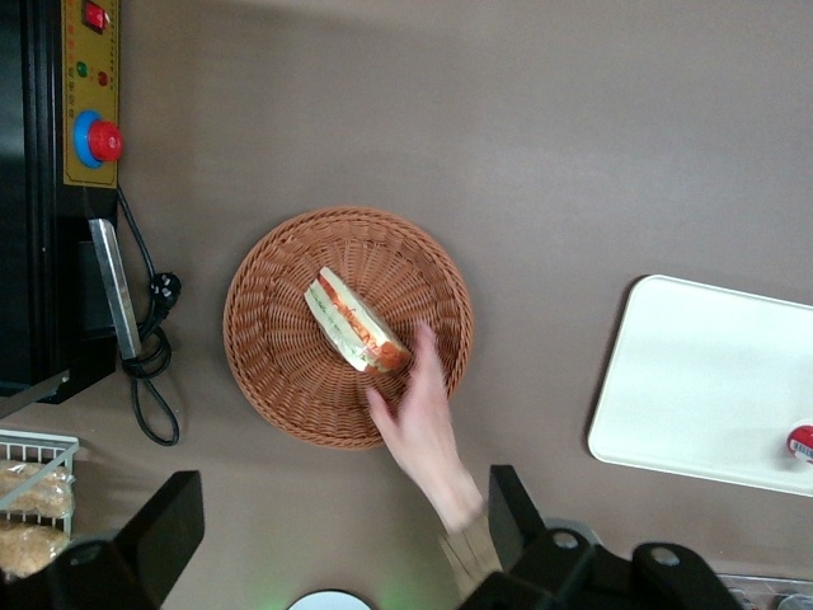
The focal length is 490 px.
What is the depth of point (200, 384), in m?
0.643
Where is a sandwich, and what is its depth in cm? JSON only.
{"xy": [360, 336], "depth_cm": 52.7}
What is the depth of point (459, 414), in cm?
66.6
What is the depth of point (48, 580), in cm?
9.5
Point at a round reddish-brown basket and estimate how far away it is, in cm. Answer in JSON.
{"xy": [288, 371], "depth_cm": 63.2}
